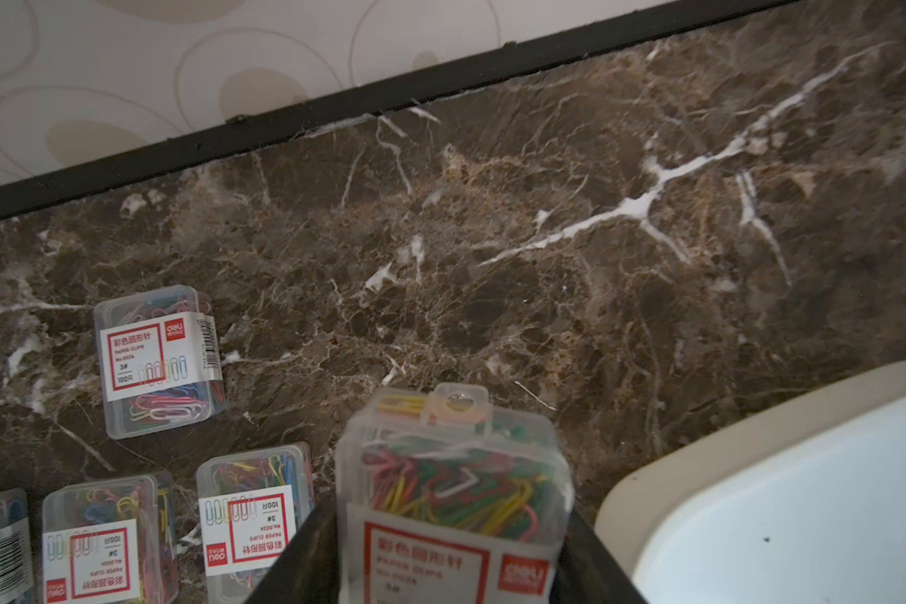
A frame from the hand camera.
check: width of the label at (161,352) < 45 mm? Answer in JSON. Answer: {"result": true}
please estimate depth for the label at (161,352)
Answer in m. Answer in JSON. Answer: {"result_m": 0.185}
